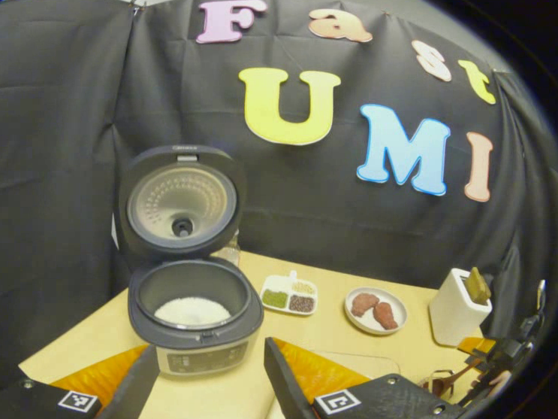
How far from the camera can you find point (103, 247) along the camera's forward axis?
2.688 feet

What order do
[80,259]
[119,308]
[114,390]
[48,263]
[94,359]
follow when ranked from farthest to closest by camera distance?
[80,259], [48,263], [119,308], [94,359], [114,390]

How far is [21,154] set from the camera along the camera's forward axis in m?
0.41

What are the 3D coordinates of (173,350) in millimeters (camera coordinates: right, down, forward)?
(-138, 229, 263)

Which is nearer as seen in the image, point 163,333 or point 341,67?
point 163,333

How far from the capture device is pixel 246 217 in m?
0.90

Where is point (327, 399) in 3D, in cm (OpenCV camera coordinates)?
(2.6, 8.0, 6.3)

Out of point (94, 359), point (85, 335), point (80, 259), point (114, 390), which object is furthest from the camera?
point (80, 259)

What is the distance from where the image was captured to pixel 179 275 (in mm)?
479

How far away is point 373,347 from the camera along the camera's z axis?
0.49 meters

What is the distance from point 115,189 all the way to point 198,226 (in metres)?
0.68

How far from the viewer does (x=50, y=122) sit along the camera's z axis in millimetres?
504

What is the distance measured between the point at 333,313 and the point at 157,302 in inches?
18.99

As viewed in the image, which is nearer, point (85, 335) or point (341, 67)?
point (85, 335)

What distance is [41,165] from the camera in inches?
19.89

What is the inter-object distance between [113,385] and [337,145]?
2.829ft

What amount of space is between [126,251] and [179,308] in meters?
0.75

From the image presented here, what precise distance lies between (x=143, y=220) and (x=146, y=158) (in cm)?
15.5

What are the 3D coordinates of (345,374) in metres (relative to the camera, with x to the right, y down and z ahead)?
(0.039, 0.086, 0.087)

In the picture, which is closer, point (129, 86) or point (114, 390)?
point (114, 390)

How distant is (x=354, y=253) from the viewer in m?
0.90

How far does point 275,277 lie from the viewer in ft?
2.47

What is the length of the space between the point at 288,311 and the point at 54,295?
0.88 m
